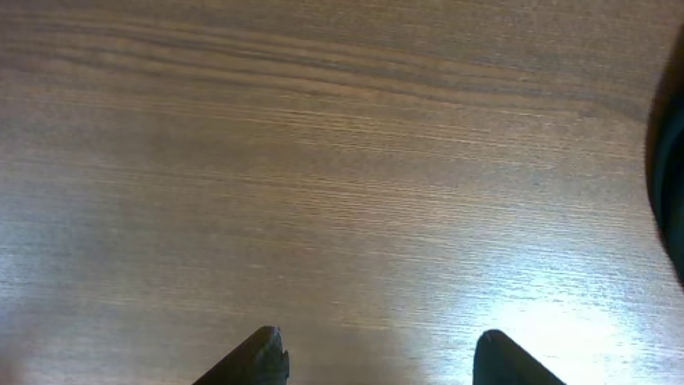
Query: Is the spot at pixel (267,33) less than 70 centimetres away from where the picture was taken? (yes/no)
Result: Yes.
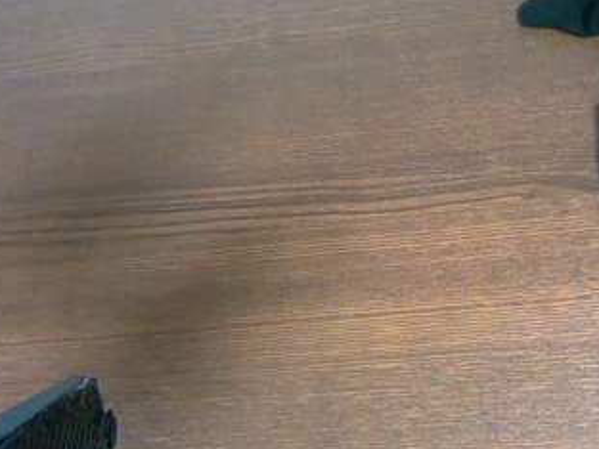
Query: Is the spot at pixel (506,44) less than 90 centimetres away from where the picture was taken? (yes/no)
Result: Yes.
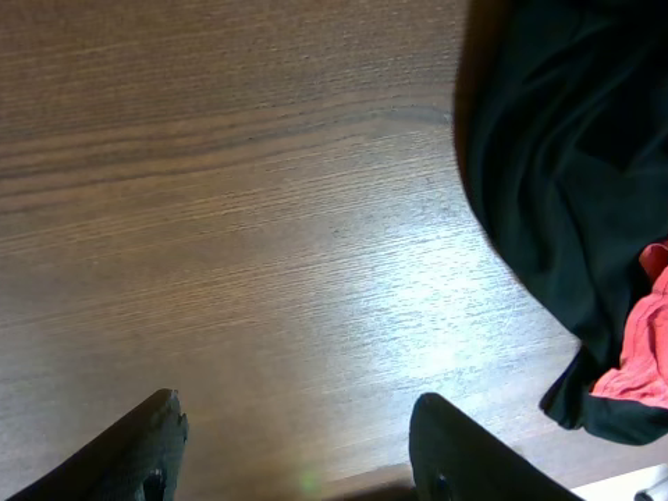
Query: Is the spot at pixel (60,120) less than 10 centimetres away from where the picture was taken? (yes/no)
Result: No.
